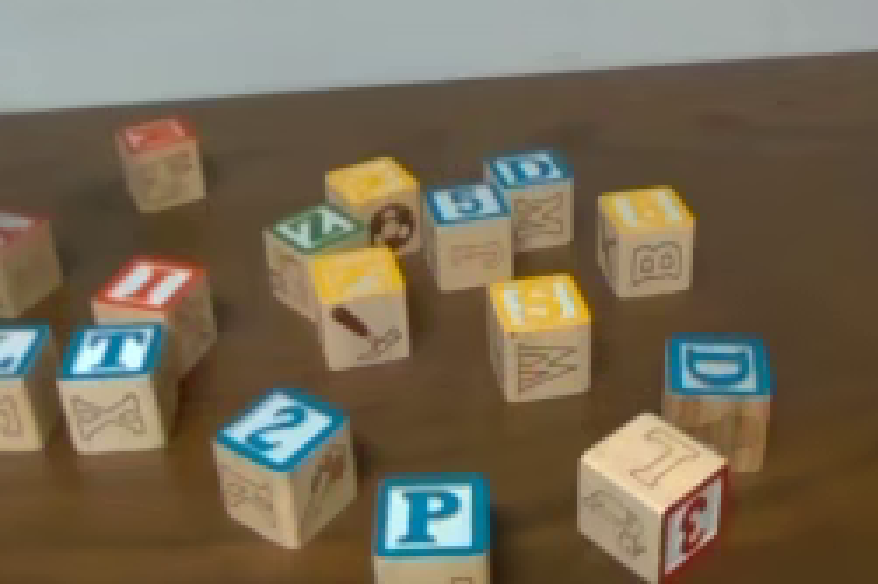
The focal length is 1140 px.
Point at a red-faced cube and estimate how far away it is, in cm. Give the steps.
Position in the image: (159, 292)
Endpoints: (121, 273), (211, 340)
Size in the image = √((211 - 121)² + (340 - 273)²) = 112 px
Physical size ≈ 4.0 cm
Distance from the camera = focal length · physical size / size in the image = 1140 · 4.0 / 112 = 40.7 cm
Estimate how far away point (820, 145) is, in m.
0.542
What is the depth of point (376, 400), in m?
0.391
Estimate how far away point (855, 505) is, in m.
0.340
